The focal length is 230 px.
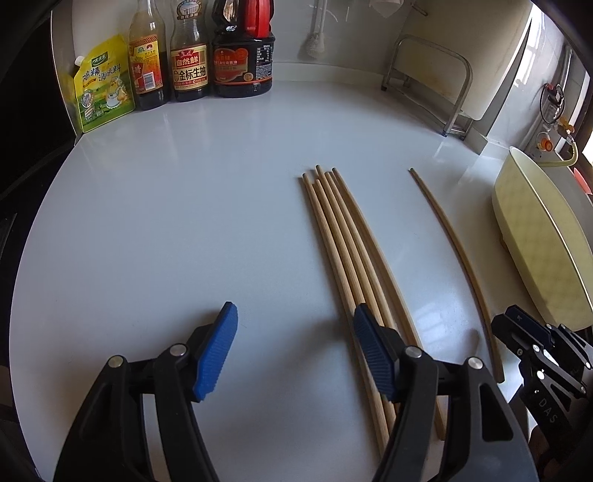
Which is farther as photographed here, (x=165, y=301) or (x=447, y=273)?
(x=447, y=273)

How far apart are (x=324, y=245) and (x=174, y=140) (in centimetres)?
21.5

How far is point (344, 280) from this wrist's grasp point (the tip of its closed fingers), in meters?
0.035

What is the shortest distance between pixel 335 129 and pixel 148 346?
0.291m

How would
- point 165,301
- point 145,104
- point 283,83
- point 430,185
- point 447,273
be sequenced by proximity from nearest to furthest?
point 165,301
point 447,273
point 430,185
point 145,104
point 283,83

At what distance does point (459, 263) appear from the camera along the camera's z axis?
6.46 inches

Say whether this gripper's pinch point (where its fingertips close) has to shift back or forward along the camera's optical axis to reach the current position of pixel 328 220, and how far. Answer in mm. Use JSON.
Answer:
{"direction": "forward", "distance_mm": 37}

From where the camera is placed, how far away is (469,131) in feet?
1.043

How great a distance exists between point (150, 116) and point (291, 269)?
339 millimetres

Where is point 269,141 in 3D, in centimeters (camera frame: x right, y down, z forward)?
(-2.8, -11.5, 22.4)

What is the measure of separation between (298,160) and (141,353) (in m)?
0.207

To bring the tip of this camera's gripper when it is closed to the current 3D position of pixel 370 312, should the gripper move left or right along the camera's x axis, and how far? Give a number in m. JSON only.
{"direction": "right", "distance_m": 0.037}

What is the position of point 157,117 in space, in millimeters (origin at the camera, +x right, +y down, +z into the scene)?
(-210, -198, 255)

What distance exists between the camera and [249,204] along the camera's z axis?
0.172 metres

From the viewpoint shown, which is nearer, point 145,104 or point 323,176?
point 323,176

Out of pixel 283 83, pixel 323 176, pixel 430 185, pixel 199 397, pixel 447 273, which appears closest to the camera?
pixel 199 397

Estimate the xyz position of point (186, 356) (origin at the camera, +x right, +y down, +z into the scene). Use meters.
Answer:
(-0.040, 0.039, 0.069)

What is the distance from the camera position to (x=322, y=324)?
0.128 metres

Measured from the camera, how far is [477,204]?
0.218 m

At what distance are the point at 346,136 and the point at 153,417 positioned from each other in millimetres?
319

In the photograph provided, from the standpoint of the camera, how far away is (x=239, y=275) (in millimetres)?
140

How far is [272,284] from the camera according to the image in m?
0.139

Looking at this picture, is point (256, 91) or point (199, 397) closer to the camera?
point (199, 397)

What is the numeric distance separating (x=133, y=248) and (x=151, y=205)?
4.3cm

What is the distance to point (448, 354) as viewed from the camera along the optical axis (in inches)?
4.74

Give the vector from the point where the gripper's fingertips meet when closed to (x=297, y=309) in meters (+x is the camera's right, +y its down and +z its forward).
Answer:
(0.001, 0.002, 0.001)

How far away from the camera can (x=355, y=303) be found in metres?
0.134
